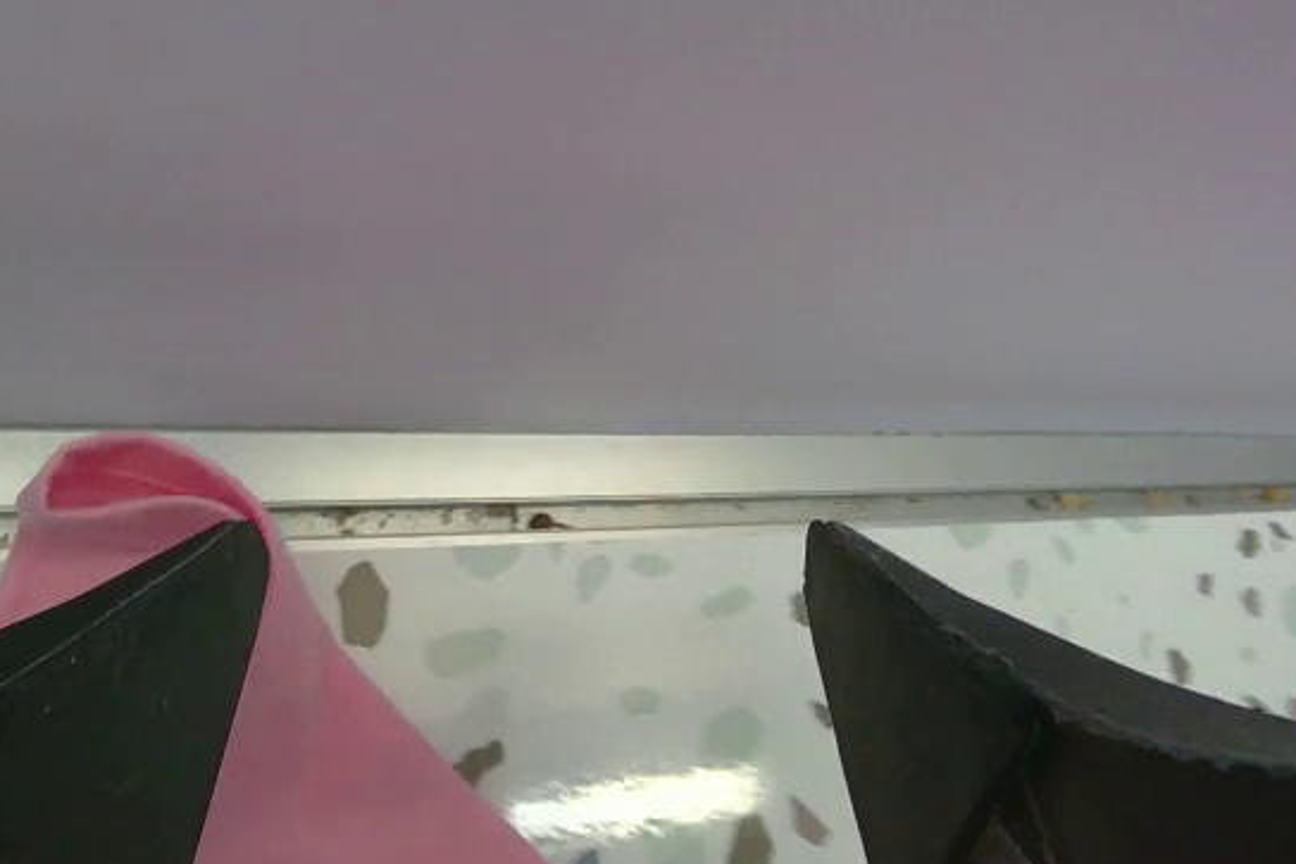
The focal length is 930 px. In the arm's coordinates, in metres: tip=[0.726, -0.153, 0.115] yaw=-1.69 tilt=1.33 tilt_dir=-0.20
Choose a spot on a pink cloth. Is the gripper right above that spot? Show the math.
Pink cloth: at (346, 839)
Going straight down, the gripper lands at: (428, 650)
Gap right in the picture ≈ -0.014 m
Gap up in the picture ≈ -0.042 m
Picture right, in the arm's axes = (cos(yaw), sin(yaw)) = (cos(-1.69), sin(-1.69)) = (-0.119, -0.993)
Picture up, in the arm's axes = (-sin(yaw), cos(yaw)) = (0.993, -0.119)
Move = gap right * picture right + gap up * picture up = -0.014 * (-0.119, -0.993) + (-0.042) * (0.993, -0.119) = (-0.040, 0.019) m
New position = tip + move = (0.726, -0.153) + (-0.040, 0.019) = (0.686, -0.134) m
Distance to move = sqrt((-0.040)^2 + 0.019^2) = 0.044 m
Lined up (within 0.02 m)? 0.044 >= 0.02, so no
